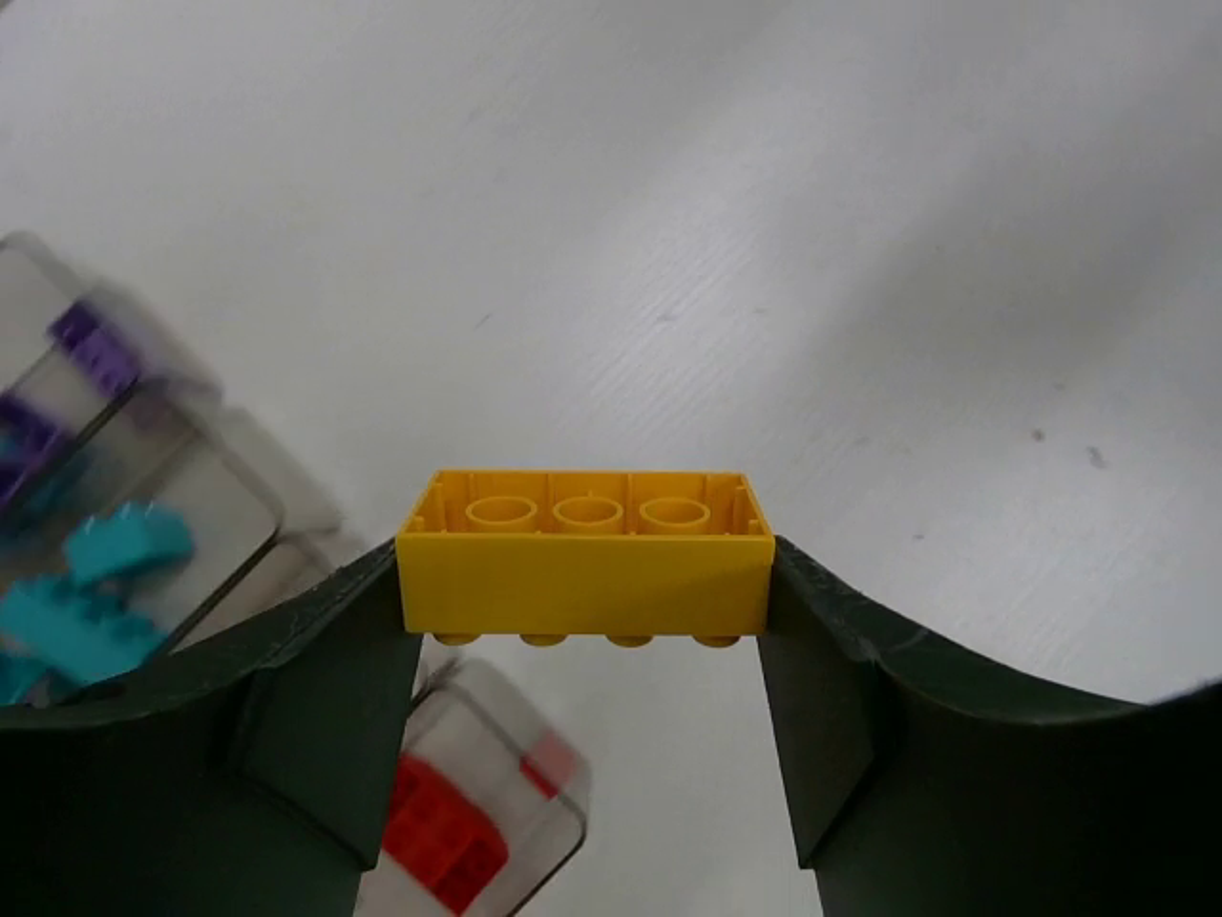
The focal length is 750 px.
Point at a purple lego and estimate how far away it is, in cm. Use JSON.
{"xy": [79, 333], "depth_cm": 31.8}
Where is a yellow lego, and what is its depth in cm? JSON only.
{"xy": [541, 554], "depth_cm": 12.6}
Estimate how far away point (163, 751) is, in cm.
6.3
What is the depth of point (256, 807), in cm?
7.8
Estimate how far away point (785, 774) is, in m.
0.120
